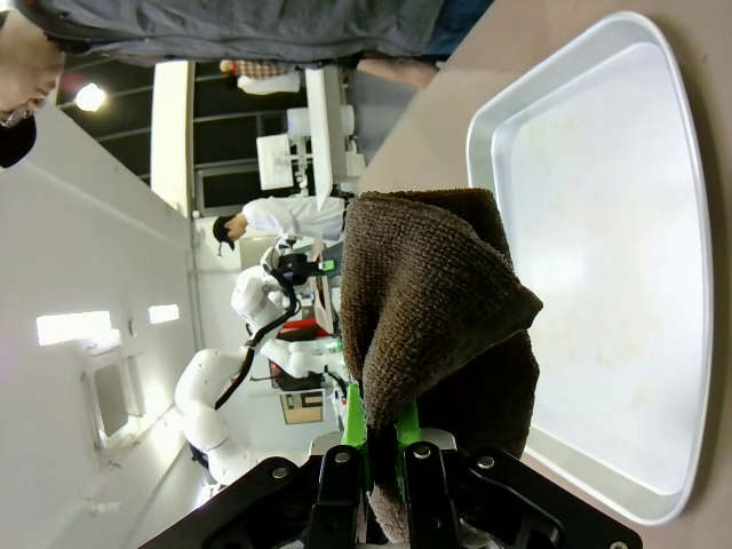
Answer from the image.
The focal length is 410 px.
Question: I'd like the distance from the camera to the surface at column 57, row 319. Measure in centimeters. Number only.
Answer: 214.6

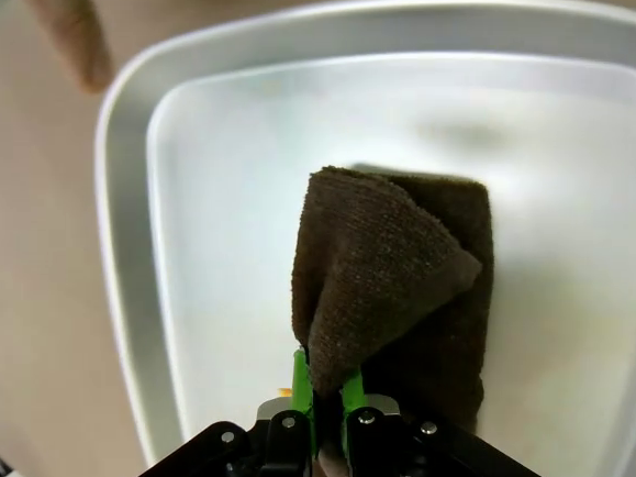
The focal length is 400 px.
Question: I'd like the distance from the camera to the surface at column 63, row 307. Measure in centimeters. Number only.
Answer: 26.1

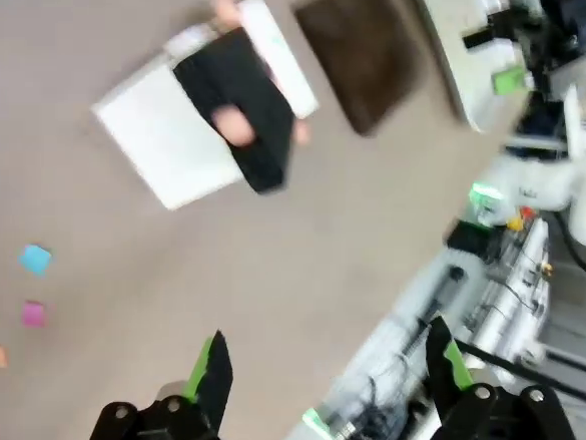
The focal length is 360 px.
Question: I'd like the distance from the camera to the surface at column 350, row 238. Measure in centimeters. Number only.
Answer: 43.4

